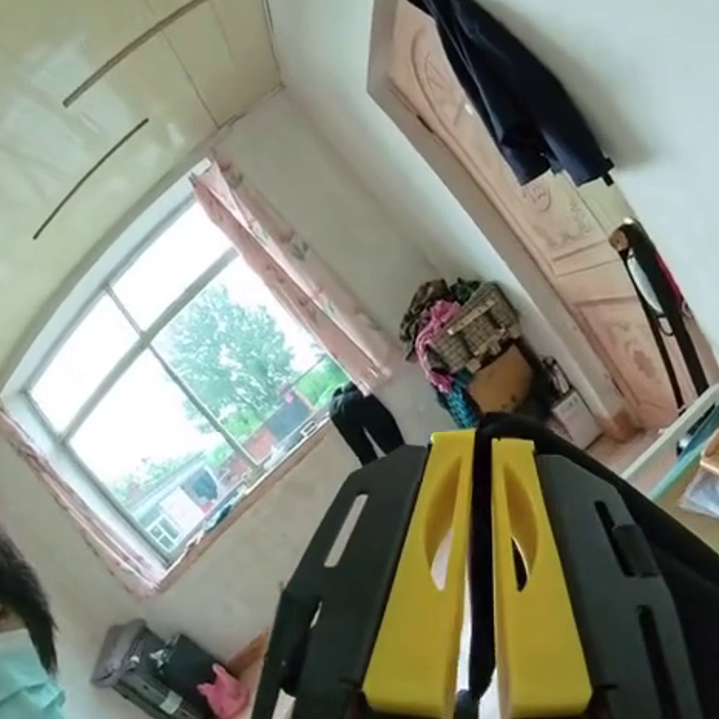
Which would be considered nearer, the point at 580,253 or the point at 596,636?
the point at 596,636

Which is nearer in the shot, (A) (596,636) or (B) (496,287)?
(A) (596,636)

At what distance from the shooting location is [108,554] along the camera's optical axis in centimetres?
376.5

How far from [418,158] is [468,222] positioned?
0.43 metres

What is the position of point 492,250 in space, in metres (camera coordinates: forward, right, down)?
(2.262, 0.689, -0.604)

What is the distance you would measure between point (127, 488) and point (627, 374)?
431.8cm

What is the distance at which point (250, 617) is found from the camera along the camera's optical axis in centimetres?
381.0

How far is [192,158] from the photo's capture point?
3.46 metres

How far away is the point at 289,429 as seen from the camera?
3.78 metres

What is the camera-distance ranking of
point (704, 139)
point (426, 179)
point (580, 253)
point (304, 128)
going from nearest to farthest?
point (704, 139), point (580, 253), point (426, 179), point (304, 128)

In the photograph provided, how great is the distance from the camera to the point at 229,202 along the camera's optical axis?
137.56 inches

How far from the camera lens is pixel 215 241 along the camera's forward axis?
371.0 centimetres

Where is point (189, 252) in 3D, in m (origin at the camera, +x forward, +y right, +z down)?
(3.731, -1.496, -0.945)

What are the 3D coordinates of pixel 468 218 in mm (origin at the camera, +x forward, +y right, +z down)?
(2246, 543, -766)

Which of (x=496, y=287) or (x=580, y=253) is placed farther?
(x=496, y=287)

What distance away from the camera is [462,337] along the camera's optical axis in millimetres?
2589

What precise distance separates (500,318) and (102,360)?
11.535ft

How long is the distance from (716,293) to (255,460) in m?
3.63

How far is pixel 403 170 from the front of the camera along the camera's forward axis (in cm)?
251.3

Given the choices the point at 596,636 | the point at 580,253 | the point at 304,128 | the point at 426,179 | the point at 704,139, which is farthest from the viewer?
the point at 304,128

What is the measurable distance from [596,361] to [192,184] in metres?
3.37

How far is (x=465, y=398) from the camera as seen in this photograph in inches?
111.92

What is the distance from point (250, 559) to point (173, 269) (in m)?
2.64
